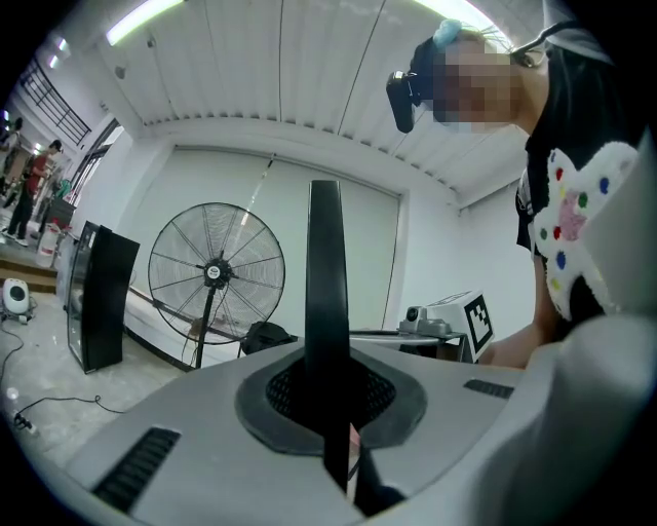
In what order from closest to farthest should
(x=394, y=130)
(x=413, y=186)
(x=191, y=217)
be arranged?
(x=191, y=217) < (x=394, y=130) < (x=413, y=186)

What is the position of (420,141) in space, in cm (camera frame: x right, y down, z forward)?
(106.1, -139.8, 132.7)

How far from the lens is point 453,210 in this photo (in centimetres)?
188.1

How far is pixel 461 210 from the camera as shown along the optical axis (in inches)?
74.71

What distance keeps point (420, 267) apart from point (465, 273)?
0.89 m

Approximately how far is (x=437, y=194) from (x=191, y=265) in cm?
271.4

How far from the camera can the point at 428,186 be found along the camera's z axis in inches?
69.23

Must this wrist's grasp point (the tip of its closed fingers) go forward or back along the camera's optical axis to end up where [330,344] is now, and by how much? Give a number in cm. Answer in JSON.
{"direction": "back", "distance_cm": 3.4}

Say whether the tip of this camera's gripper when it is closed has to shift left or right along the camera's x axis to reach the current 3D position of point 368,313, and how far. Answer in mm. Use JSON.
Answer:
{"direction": "right", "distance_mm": 431}

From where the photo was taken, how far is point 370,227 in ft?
5.81

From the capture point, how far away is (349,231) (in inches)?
67.31

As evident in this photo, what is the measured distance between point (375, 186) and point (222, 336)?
7.290 ft

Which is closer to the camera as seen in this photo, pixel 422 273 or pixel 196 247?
pixel 196 247

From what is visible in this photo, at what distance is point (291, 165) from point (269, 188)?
42.8 cm

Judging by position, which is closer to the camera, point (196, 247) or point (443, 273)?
point (196, 247)

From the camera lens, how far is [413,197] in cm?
173.0

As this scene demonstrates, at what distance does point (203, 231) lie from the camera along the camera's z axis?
2.417ft

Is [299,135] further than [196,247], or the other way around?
[299,135]

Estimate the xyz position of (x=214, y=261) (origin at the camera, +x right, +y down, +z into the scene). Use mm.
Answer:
(-627, -15, 751)

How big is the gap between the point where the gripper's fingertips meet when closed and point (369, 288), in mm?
1603

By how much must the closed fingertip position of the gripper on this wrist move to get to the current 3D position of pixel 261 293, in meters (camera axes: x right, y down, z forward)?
(-0.370, 0.108, 0.701)

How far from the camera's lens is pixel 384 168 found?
1657mm

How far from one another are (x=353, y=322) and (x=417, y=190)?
1.84 meters

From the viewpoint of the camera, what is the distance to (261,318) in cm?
78.1

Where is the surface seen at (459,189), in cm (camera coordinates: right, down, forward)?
(198.1, -111.9, 176.8)

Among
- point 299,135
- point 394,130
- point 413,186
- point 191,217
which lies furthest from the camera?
point 413,186

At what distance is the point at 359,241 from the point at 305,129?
1534mm
